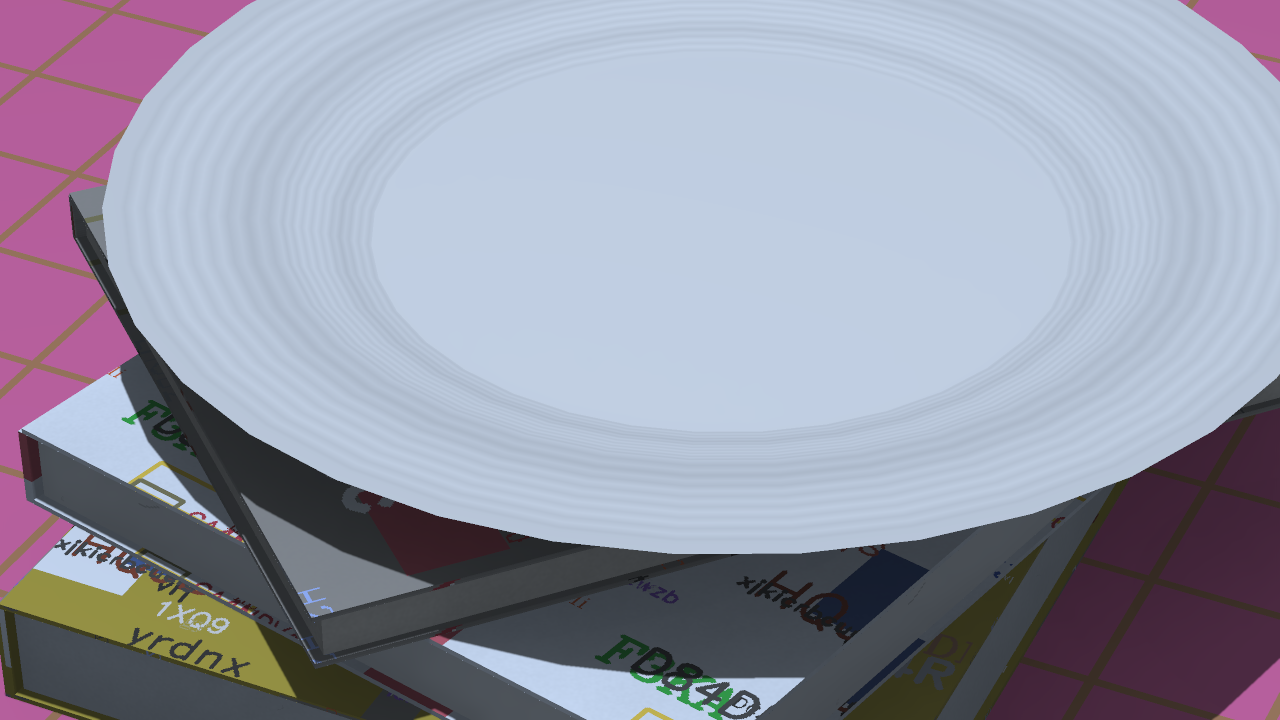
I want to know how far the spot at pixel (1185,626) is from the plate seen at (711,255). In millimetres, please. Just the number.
105
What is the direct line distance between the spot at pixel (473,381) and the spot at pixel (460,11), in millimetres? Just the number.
116
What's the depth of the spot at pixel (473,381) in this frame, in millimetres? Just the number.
608
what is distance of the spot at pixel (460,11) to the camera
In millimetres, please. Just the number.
699
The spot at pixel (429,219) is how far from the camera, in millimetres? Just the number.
651
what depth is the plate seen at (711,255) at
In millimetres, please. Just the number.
641
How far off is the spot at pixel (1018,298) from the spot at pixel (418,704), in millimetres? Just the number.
128
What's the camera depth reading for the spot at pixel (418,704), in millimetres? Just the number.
587
